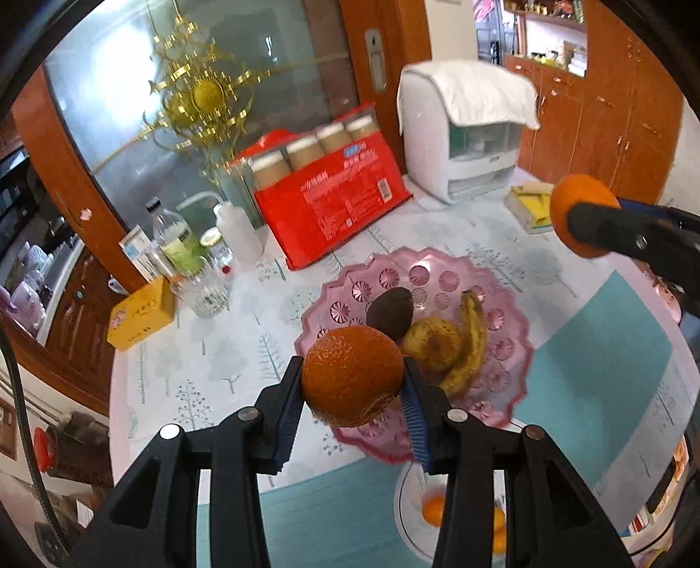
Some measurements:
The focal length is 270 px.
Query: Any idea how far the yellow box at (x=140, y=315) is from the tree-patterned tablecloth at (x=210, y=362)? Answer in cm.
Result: 20.6
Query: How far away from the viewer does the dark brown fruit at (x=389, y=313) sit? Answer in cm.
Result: 30.9
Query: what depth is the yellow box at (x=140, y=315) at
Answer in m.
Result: 0.418
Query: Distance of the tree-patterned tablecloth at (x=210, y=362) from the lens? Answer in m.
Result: 0.387
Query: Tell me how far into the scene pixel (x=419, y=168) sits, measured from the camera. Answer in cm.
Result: 51.0
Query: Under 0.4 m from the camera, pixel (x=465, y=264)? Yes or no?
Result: Yes.
